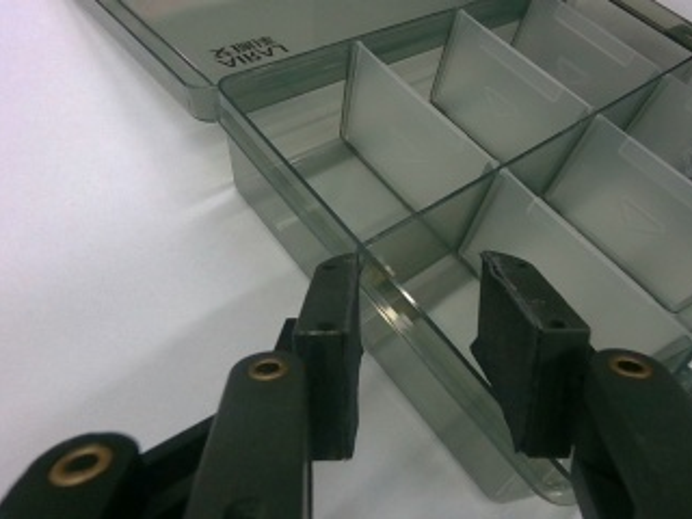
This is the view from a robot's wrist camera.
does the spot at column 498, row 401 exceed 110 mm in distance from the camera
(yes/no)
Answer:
no
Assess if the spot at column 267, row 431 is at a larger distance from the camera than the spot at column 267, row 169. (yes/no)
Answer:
no
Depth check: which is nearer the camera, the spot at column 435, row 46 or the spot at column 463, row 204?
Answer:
the spot at column 463, row 204
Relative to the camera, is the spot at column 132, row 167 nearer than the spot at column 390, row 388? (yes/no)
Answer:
no
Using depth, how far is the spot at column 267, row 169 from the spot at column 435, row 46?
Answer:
~102 mm
